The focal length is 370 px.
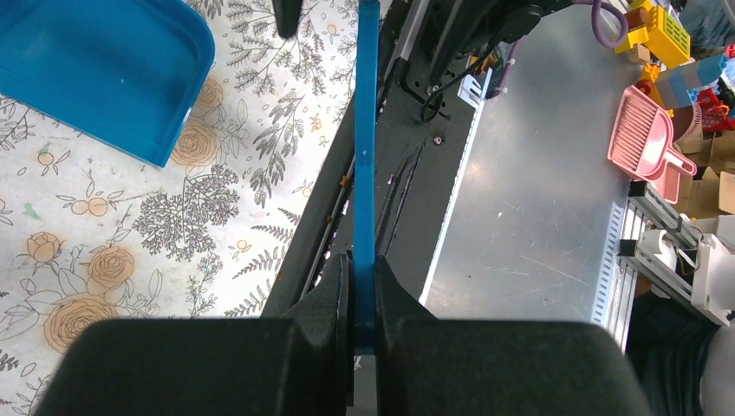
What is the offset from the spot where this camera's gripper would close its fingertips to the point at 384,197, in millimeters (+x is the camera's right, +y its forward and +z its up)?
(18, 233, 34)

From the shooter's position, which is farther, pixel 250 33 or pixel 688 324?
pixel 688 324

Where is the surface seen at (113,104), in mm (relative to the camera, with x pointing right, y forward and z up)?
(-181, 261, 76)

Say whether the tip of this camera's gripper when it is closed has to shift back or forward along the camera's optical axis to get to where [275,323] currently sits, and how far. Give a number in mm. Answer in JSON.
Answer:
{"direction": "back", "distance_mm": 114}

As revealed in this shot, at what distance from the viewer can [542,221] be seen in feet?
1.699

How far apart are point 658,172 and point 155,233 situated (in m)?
0.781

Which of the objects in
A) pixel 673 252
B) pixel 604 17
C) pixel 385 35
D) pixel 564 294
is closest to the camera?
pixel 385 35

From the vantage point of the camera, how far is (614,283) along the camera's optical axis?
0.614m

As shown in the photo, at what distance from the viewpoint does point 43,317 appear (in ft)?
0.786

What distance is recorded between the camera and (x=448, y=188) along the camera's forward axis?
0.426 metres

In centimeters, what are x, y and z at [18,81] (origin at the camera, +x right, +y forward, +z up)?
(-22.4, 23.6, 8.3)

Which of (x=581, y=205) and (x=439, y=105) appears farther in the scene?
(x=581, y=205)

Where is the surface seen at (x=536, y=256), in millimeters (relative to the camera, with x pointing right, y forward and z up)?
(228, 507, -61)

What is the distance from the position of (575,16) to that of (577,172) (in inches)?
9.81

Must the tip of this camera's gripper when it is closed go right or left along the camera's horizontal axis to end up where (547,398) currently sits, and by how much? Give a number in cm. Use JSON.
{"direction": "right", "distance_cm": 1.7}

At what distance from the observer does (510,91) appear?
1.618 ft

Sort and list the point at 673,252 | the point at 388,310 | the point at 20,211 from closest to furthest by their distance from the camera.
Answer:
the point at 388,310, the point at 20,211, the point at 673,252

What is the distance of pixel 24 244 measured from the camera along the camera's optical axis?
0.775 feet

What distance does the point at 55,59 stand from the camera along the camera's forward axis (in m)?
0.246

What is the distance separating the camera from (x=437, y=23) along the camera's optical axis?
0.408 m

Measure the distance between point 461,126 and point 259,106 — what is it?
9.29 inches

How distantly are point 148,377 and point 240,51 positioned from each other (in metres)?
0.330

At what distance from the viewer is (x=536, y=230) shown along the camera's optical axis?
0.511 m

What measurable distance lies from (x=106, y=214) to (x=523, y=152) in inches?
18.43

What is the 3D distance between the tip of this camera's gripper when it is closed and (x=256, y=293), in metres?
0.193

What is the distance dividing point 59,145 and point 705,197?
10.776 ft

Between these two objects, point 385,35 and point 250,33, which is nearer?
point 250,33
